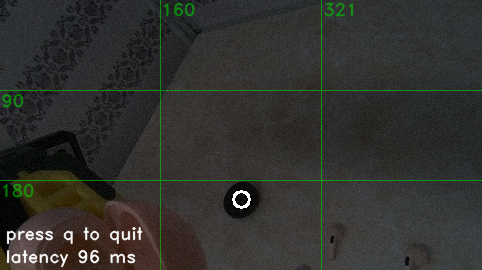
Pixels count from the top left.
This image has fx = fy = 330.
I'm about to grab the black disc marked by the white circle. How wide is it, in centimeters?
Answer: ~4.8 centimeters
